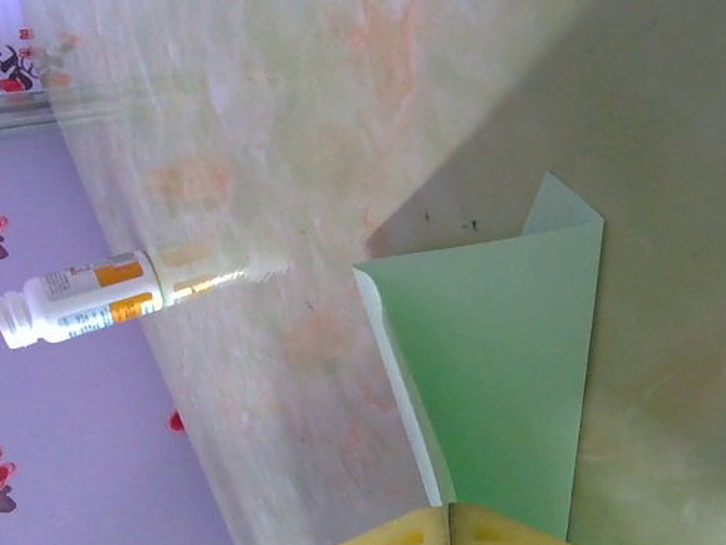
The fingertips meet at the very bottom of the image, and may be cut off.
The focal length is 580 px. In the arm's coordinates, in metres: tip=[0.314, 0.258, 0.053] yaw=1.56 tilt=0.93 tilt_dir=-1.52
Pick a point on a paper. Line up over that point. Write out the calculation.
Paper: at (481, 328)
Going straight down, the gripper lands at: (608, 432)
Gap right in the image ≈ -0.020 m
Gap up in the image ≈ 0.021 m
Image right, in the arm's axes = (cos(yaw), sin(yaw)) = (cos(1.56), sin(1.56)) = (0.011, 1.000)
Image up, in the arm's axes = (-sin(yaw), cos(yaw)) = (-1.000, 0.011)
Move = gap right * image right + gap up * image up = -0.020 * (0.011, 1.000) + 0.021 * (-1.000, 0.011) = (-0.021, -0.020) m
Goal = tip + move = (0.314, 0.258) + (-0.021, -0.020) = (0.293, 0.238) m
Length of the move = sqrt((-0.021)^2 + (-0.020)^2) = 0.029 m
Already lined up (within 0.02 m)? 0.029 >= 0.02, so no
